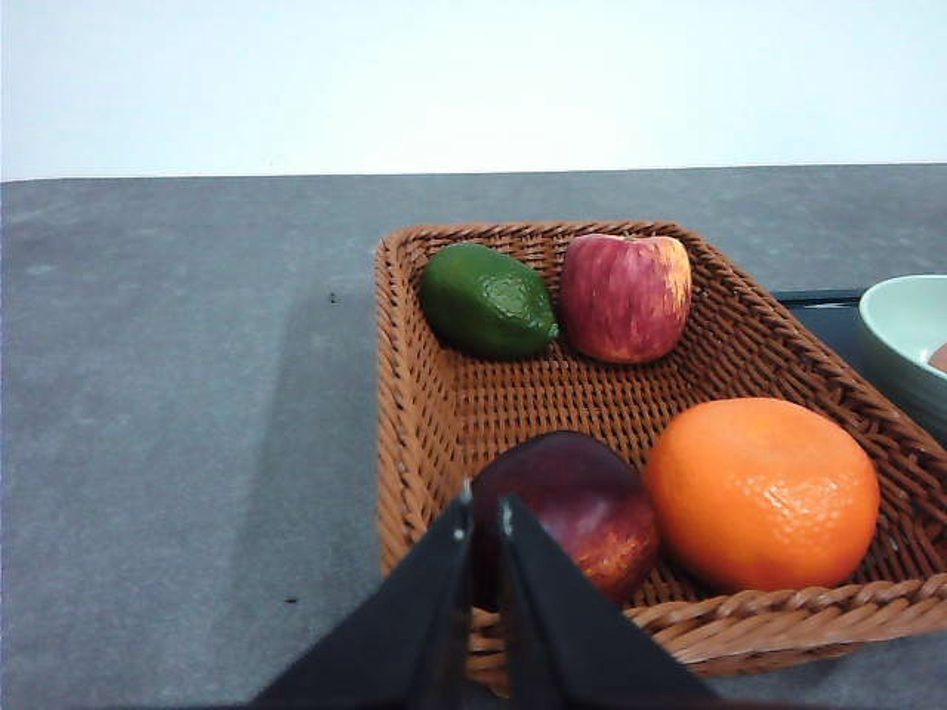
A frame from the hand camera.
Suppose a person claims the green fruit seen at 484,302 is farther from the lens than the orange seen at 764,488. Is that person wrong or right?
right
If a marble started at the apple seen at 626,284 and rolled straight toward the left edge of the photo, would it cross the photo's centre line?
yes
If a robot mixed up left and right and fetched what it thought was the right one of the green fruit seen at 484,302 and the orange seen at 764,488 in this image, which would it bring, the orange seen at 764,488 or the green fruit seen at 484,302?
the green fruit
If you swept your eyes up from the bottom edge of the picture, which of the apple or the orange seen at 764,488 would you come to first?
the orange
